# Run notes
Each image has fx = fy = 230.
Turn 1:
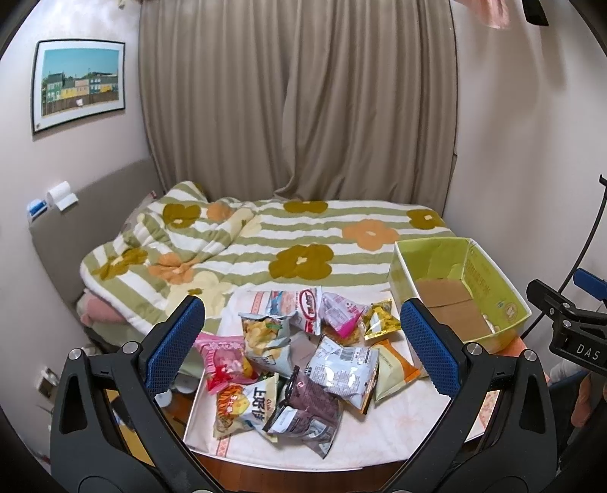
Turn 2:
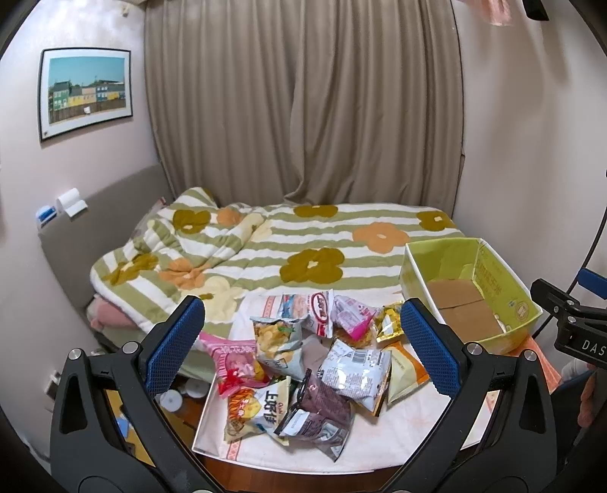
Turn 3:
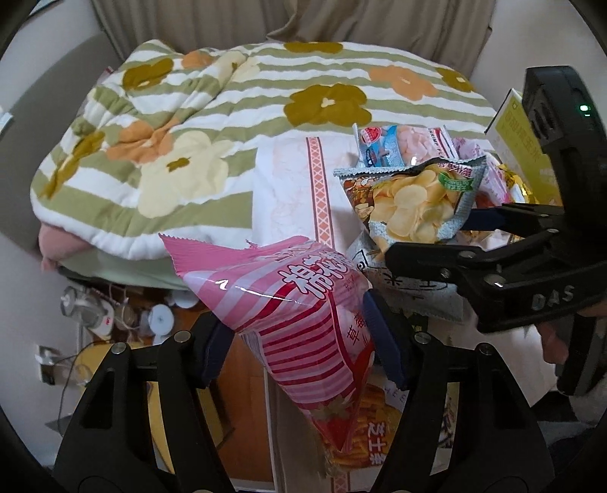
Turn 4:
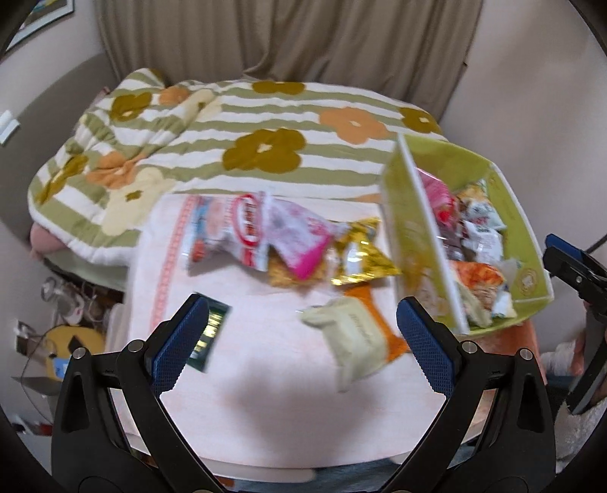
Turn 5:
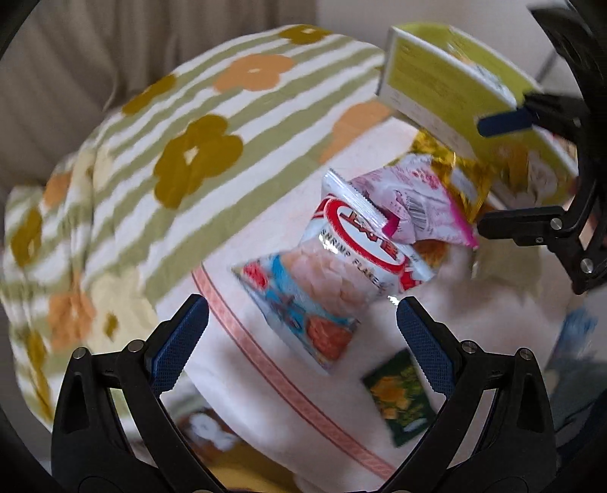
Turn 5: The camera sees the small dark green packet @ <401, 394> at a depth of sixteen centimetres.
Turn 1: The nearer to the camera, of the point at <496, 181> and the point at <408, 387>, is the point at <408, 387>.
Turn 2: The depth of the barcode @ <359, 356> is thirty-four centimetres.
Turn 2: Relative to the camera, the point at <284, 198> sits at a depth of one hundred sixty-four centimetres.
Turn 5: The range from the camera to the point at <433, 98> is twenty-three centimetres.
